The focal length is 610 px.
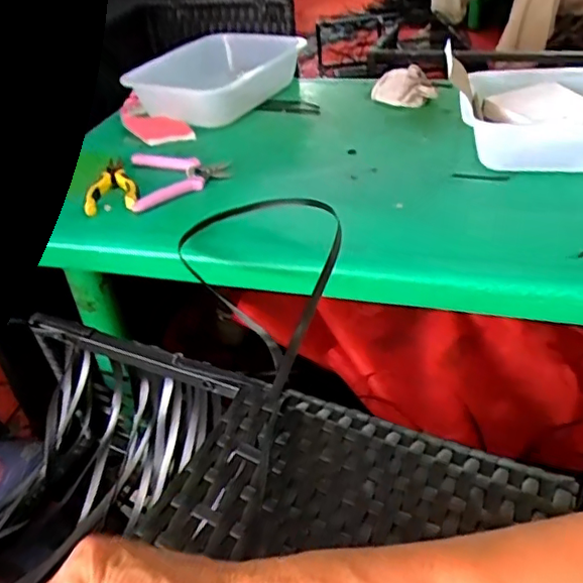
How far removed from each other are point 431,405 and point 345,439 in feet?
1.576

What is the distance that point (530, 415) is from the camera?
910mm

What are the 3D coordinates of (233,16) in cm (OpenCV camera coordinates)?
(-10.5, -49.6, 110.3)

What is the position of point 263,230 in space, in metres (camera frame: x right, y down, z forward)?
(-0.030, -0.067, 0.671)

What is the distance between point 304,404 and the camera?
1.495ft

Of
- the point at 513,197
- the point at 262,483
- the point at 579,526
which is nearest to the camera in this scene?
the point at 579,526

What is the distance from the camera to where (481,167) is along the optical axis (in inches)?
29.74

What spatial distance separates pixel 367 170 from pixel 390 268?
212mm

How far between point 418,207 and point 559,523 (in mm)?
468

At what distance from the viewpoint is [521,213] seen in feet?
2.172

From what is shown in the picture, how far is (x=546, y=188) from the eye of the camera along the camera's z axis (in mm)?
715

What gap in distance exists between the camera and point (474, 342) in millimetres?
990

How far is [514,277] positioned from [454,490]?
259 millimetres

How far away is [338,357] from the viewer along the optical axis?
1.004m

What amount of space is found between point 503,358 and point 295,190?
0.458 metres

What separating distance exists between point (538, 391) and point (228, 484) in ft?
2.169

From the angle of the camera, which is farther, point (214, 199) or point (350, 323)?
point (350, 323)

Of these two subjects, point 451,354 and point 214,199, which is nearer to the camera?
point 214,199

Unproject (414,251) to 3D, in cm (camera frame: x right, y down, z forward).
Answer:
(12.4, -4.0, 61.7)

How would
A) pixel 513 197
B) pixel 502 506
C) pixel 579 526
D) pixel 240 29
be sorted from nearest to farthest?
1. pixel 579 526
2. pixel 502 506
3. pixel 513 197
4. pixel 240 29

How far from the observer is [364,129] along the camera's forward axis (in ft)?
2.895

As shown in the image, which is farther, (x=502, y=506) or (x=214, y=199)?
(x=214, y=199)

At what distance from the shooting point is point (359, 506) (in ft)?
1.245
